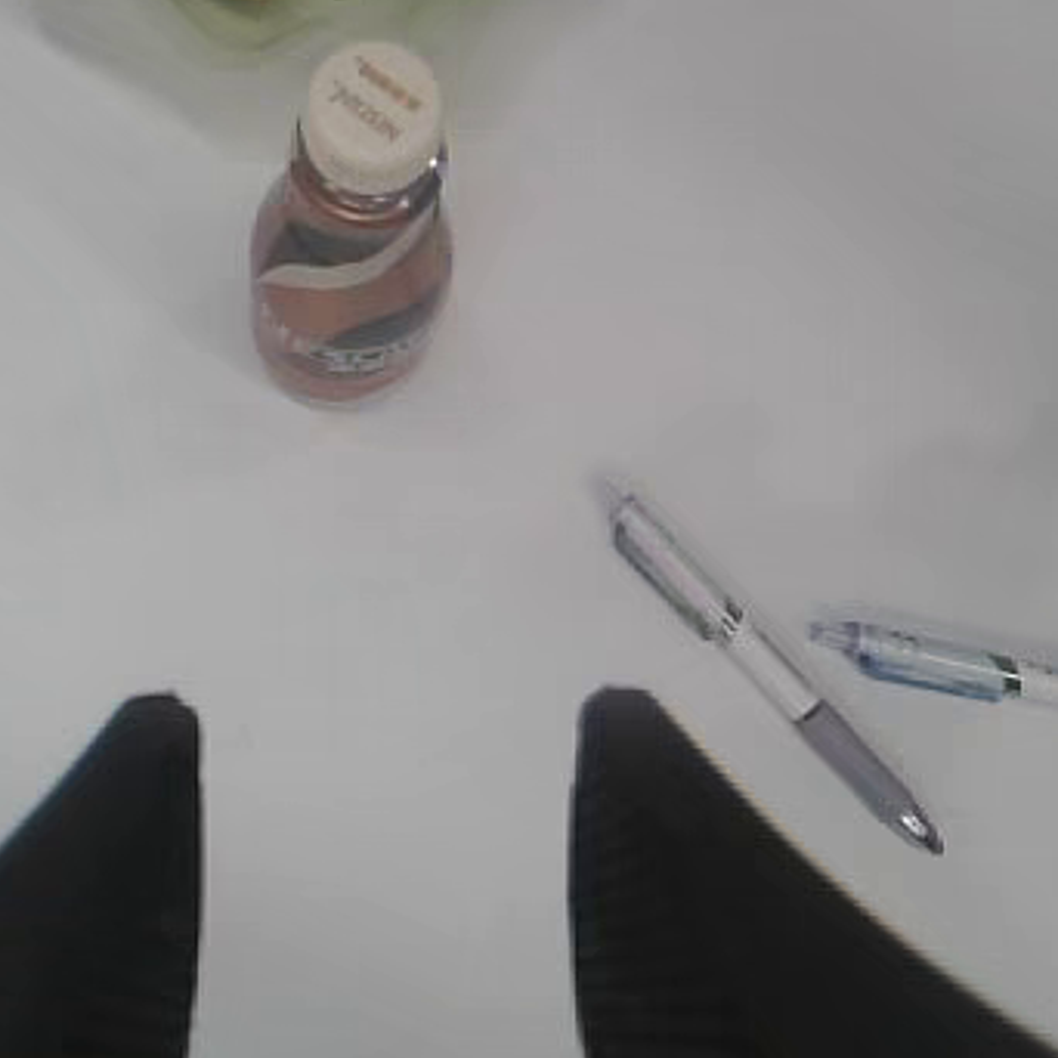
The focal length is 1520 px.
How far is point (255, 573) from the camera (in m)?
0.471
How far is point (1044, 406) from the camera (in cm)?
50.1
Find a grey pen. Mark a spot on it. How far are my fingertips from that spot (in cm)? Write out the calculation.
Where the fingertips would meet: pixel (389, 802), depth ≈ 12.0 cm
Grey pen: pixel (651, 546), depth ≈ 47.4 cm
Ahead = object depth - fingertip depth = 47.4 - 12.0 = 35.4 cm
Right of the fingertips ≈ 8.8 cm
Down from the fingertips ≈ 1.3 cm
Total distance = sqrt(ahead^2 + right^2 + down^2) = sqrt(35.4^2 + 8.8^2 + 1.3^2) = 36.5 cm
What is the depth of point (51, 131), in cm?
50.5
